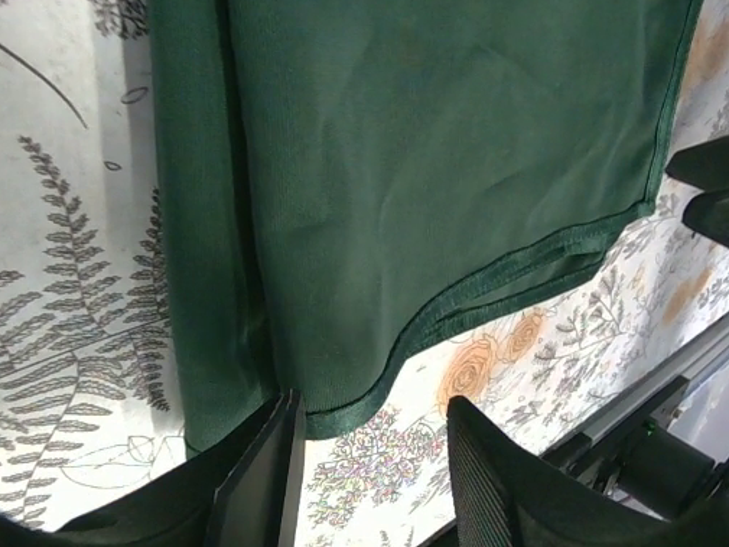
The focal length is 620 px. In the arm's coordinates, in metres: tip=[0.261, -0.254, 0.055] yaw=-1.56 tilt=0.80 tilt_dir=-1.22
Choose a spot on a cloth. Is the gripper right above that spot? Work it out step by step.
Cloth: at (413, 117)
Where the gripper would land: (300, 349)
Gap right in the picture ≈ 0.055 m
Gap up in the picture ≈ 0.045 m
Picture right, in the arm's axes = (cos(yaw), sin(yaw)) = (cos(-1.56), sin(-1.56)) = (0.011, -1.000)
Picture up, in the arm's axes = (-sin(yaw), cos(yaw)) = (1.000, 0.011)
Move = gap right · picture right + gap up · picture up = 0.055 · (0.011, -1.000) + 0.045 · (1.000, 0.011) = (0.046, -0.055) m
Goal = tip + move = (0.261, -0.254) + (0.046, -0.055) = (0.307, -0.309) m
Distance to move = √(0.046² + (-0.055)²) = 0.072 m
Lined up (within 0.02 m)? 0.072 ≥ 0.02, so no
